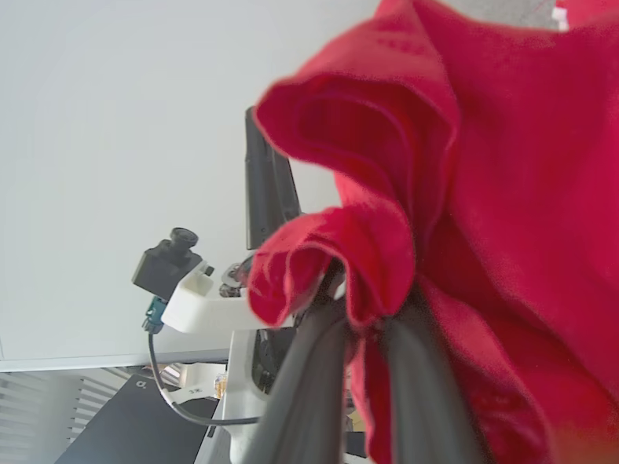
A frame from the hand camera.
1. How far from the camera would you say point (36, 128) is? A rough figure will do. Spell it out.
sixty-seven centimetres
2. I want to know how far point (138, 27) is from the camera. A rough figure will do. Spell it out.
sixty centimetres
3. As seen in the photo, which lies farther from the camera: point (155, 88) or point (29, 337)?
point (29, 337)
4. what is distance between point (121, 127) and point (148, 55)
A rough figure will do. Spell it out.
twelve centimetres
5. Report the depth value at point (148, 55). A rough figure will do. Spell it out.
sixty-two centimetres
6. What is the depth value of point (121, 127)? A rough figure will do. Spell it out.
sixty-six centimetres
